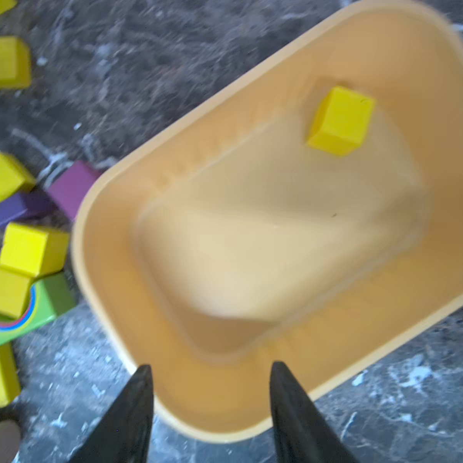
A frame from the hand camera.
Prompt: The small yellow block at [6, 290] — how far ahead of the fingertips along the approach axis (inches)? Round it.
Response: 3 inches

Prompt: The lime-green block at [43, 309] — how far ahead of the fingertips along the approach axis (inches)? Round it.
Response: 3 inches

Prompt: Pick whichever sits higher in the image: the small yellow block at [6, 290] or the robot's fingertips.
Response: the small yellow block at [6, 290]

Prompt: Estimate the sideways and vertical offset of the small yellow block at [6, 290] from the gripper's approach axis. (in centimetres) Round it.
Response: 15 centimetres left / 3 centimetres down

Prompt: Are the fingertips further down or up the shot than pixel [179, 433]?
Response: up

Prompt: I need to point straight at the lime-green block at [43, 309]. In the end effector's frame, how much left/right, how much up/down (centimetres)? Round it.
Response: 12 centimetres left / 4 centimetres down

